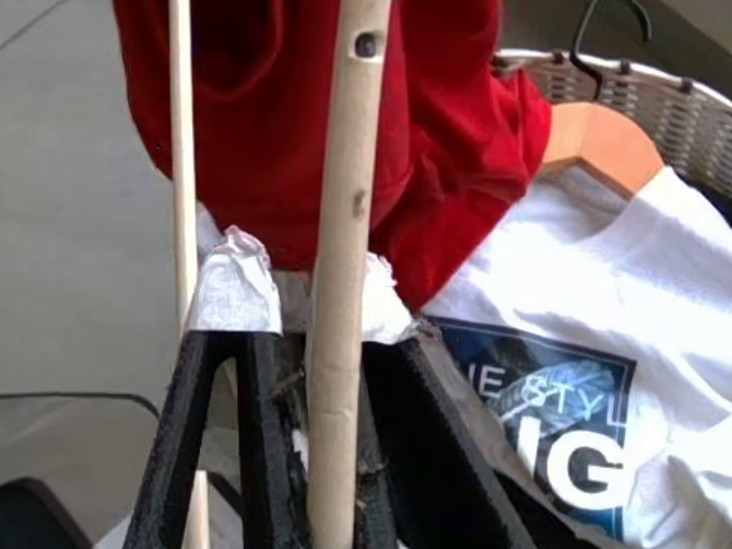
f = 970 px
### Work out how far the spot at pixel (632, 360) is from the camera's viewpoint. Use centimeters. Round it.
Close to 57 centimeters.

### How far does the spot at pixel (582, 313) lie from the point of view of this shot, in centimeters? Round it.
Depth: 58 centimeters.

### What's the camera's distance to the basket near (716, 140), in centimeters? Round it.
Estimated at 66 centimeters.

### What's nearer the camera in this picture, the spot at pixel (520, 470) or the spot at pixel (532, 38)?
The spot at pixel (520, 470) is in front.

### Which of the spot at pixel (638, 182) and the spot at pixel (143, 190) is at the front, depth-wise?
The spot at pixel (638, 182).

### Could you estimate how far the spot at pixel (591, 263) is from the camera, in centimeters? Round it.
62 centimeters.

